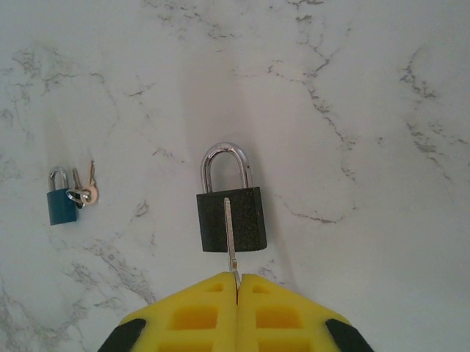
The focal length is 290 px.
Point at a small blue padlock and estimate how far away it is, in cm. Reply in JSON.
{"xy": [62, 208], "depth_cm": 20.2}
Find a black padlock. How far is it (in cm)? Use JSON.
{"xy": [245, 199], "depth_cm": 12.7}
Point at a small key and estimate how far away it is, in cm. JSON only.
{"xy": [90, 198], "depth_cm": 19.8}
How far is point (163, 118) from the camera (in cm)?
16.6
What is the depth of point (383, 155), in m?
0.110
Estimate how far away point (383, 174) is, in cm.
11.0
